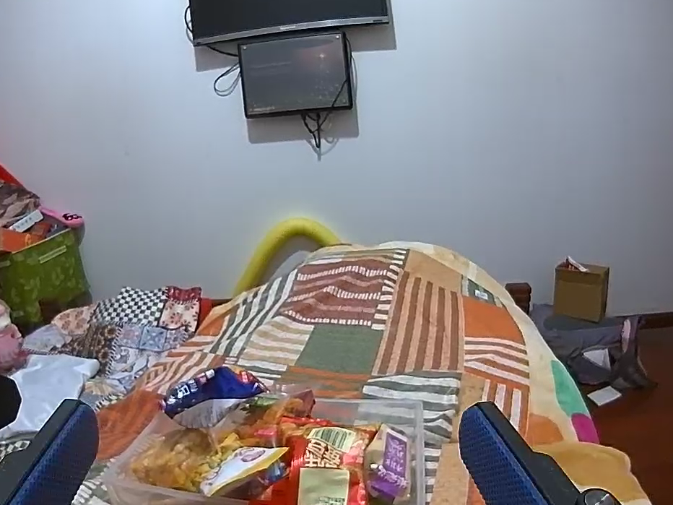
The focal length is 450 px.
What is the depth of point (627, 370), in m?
1.196
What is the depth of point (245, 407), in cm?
39.8
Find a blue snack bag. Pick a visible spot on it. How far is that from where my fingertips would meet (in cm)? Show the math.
Where the fingertips would meet: at (279, 408), depth ≈ 12.9 cm
Blue snack bag: at (202, 400), depth ≈ 38.7 cm
Ahead = object depth - fingertip depth = 38.7 - 12.9 = 25.8 cm
Right of the fingertips ≈ -6.7 cm
Down from the fingertips ≈ 6.6 cm
Total distance = √(ahead² + right² + down²) = √(25.8² + (-6.7)² + 6.6²) = 27.5 cm
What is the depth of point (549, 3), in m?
1.223
